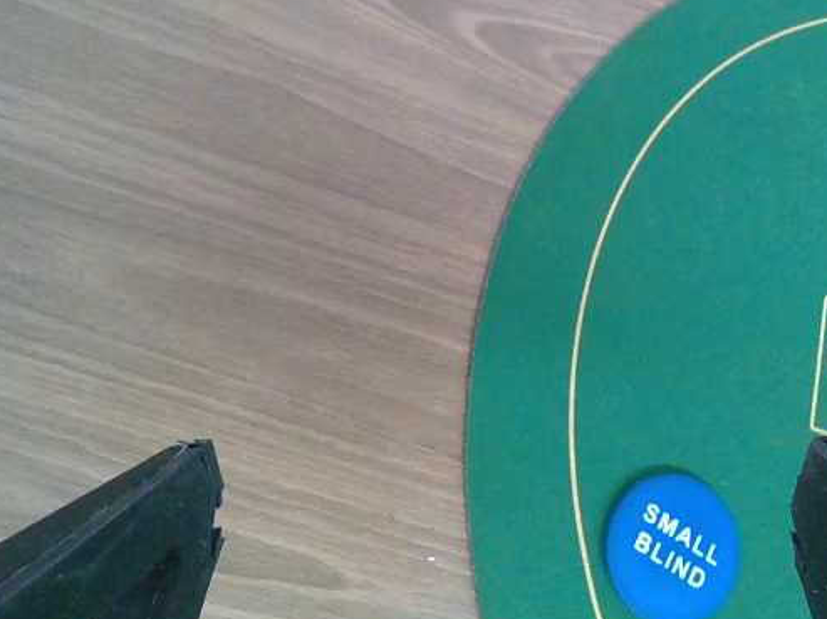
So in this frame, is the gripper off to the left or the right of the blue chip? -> left
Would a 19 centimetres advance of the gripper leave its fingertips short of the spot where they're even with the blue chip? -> No.
